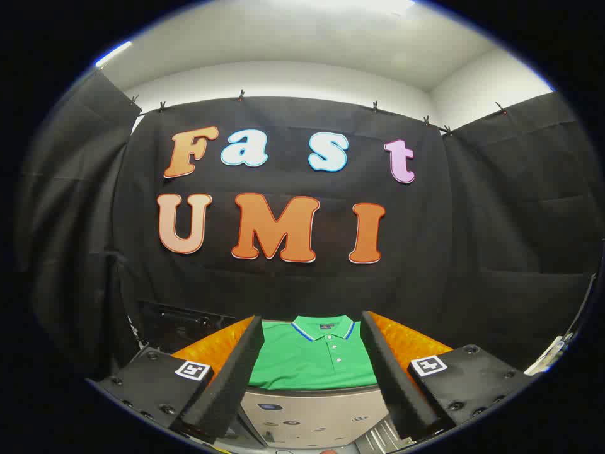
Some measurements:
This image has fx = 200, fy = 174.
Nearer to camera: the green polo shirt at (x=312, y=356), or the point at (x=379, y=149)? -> The green polo shirt at (x=312, y=356)
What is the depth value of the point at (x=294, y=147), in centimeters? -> Around 92 centimeters
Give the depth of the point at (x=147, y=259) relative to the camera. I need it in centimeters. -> Around 84 centimeters
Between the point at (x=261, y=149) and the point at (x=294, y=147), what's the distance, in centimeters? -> Around 16 centimeters
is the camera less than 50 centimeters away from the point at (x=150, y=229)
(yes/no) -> No
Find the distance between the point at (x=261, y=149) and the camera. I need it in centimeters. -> Around 91 centimeters
